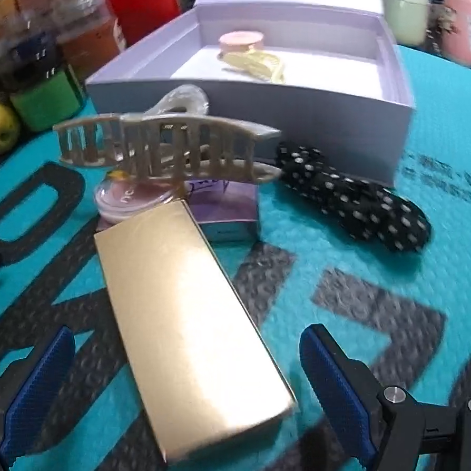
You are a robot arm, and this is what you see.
### In the real world, how wide is the gold box? Roughly is fine. Spell it out.
Four centimetres.

